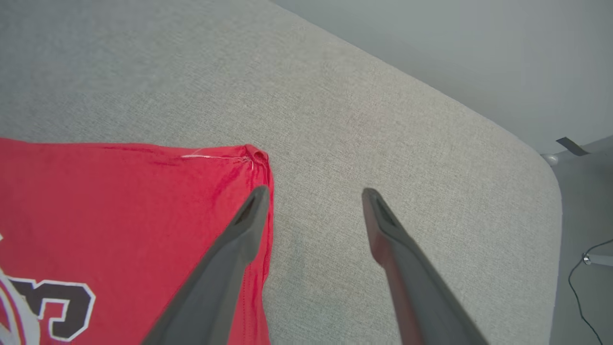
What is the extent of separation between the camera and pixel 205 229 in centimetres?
20.2

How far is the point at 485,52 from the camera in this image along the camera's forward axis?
361 mm

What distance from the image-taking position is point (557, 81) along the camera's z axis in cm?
35.1

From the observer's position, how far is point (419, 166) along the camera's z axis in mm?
272

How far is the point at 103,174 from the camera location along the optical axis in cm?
20.4

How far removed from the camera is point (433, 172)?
274 millimetres

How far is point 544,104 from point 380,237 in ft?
1.706

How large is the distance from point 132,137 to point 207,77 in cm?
9.6

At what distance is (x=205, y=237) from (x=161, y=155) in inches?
3.48

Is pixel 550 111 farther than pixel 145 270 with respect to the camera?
Yes

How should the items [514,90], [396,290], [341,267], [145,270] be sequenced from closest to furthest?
[396,290], [145,270], [341,267], [514,90]

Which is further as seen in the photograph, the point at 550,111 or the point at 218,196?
the point at 550,111

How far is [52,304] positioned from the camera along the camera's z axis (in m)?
0.168

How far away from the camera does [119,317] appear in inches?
6.88

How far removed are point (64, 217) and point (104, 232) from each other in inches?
1.46

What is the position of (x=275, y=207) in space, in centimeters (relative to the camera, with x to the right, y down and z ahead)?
(-2.9, 3.5, 22.9)

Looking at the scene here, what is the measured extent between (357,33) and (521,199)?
364mm

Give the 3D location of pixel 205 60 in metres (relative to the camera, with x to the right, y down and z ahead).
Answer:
(-0.112, -0.124, 0.261)

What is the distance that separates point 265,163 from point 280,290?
0.392 ft

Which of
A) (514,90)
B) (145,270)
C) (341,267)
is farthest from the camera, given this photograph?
(514,90)

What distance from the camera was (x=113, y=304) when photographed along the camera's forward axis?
0.176 m

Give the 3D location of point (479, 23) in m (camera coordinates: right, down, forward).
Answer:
(0.253, -0.216, 0.331)

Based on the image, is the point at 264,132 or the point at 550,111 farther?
the point at 550,111
